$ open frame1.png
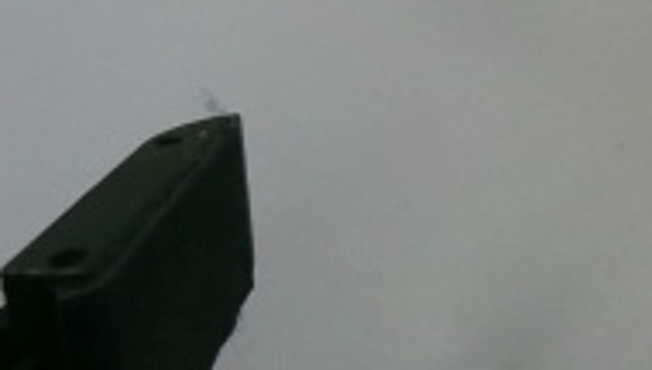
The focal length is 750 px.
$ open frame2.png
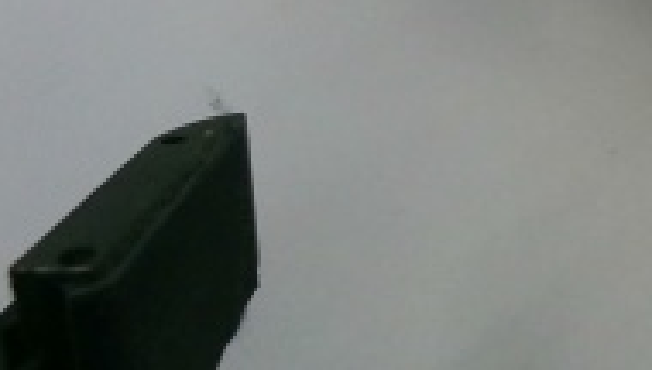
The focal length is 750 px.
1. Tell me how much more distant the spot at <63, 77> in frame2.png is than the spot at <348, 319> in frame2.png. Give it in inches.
2.1 in
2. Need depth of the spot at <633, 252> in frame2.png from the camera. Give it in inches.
7.3 in
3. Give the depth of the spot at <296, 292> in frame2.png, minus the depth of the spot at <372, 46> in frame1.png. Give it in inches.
-1.7 in
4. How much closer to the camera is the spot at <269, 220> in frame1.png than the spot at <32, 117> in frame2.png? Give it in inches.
1.2 in
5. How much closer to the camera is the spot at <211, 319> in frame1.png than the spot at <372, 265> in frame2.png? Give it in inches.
3.8 in
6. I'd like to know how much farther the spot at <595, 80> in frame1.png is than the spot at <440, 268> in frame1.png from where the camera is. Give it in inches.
1.5 in
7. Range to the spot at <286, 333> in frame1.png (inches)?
6.8 in
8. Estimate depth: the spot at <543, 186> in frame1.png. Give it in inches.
7.7 in
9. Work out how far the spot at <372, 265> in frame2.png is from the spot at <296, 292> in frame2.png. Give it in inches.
0.8 in
